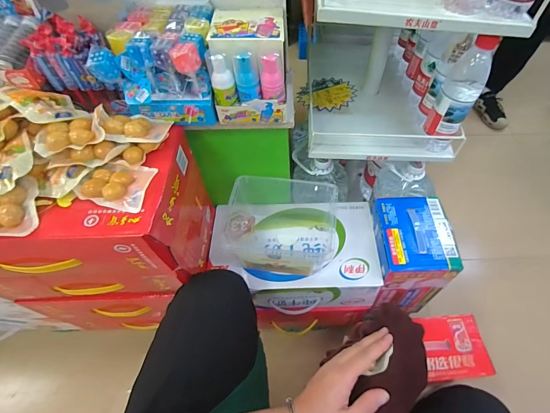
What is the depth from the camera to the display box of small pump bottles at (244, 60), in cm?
49.2
